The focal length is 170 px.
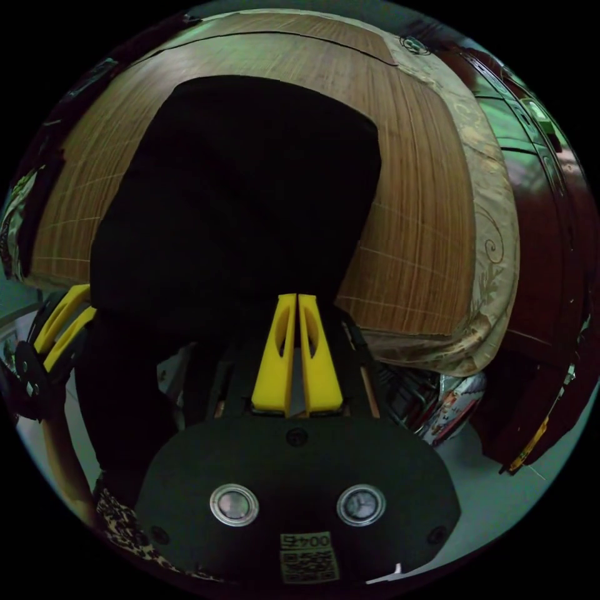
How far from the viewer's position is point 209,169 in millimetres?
122

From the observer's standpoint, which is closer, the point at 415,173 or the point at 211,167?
the point at 211,167

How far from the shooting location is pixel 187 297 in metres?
0.142

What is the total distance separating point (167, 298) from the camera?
13.7 centimetres

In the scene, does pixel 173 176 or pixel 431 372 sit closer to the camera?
pixel 173 176

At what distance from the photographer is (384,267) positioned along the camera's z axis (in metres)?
0.210

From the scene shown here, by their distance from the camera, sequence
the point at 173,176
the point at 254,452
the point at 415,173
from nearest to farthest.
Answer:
the point at 254,452, the point at 173,176, the point at 415,173

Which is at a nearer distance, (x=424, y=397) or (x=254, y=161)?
(x=254, y=161)

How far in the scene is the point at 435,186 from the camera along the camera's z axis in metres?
0.203

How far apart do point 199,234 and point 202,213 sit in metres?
0.020

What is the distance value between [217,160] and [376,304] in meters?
0.243

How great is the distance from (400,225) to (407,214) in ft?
0.087

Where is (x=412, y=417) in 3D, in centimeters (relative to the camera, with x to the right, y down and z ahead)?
(31.2, 30.9, 35.6)

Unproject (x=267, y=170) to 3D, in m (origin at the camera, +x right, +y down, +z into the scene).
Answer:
(-0.029, -0.123, 0.132)

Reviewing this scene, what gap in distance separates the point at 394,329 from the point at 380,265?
0.093 m

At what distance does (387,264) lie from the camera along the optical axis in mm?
210

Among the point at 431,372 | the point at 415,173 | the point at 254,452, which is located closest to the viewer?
the point at 254,452

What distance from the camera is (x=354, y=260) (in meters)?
0.203

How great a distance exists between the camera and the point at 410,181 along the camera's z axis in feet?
0.646

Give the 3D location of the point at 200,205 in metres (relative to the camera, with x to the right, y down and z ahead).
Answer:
(-0.088, -0.088, 0.127)

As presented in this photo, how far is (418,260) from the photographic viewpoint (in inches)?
8.51

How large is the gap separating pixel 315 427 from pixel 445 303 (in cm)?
31.2

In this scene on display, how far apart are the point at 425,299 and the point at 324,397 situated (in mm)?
251
